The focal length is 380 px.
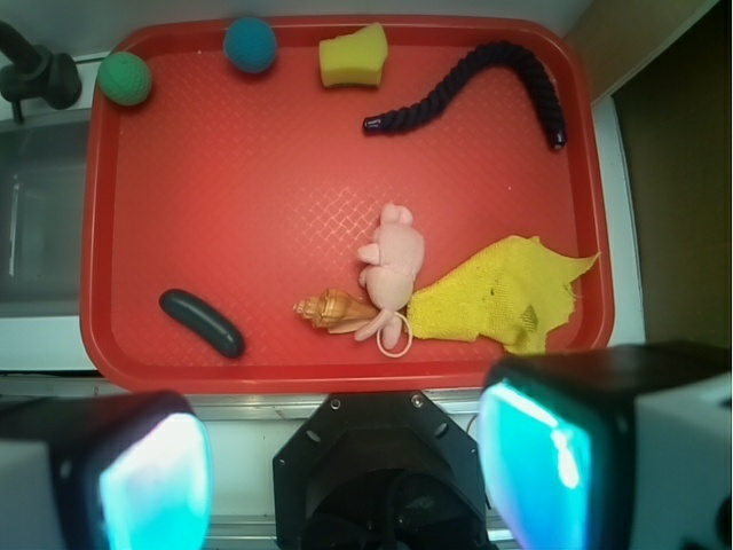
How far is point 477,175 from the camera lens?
0.996 feet

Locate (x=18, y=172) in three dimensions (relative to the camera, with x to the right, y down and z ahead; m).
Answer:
(-0.289, -0.095, 0.305)

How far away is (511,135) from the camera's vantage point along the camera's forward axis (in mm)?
308

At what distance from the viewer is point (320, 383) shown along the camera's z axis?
0.890ft

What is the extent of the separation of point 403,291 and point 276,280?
0.325ft

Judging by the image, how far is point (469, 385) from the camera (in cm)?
27.5

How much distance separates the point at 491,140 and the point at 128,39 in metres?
0.315

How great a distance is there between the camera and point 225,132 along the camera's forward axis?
0.306 m

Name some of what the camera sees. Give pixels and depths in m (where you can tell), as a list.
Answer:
- paler green ball [124,78]: 0.278 m
- blue ball [250,44]: 0.283 m
- dark braided rope [473,62]
- dark teal capsule [203,322]: 0.274 m
- red tray [230,185]: 0.302 m
- seashell [333,311]: 0.266 m

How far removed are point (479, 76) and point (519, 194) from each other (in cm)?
10.8

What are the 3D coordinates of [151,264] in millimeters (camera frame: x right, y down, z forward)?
(-155, -13, 295)

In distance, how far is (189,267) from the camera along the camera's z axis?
29.5 cm

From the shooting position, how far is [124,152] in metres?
0.302

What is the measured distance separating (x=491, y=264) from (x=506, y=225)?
0.131ft

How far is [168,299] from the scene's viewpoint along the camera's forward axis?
27.6 centimetres
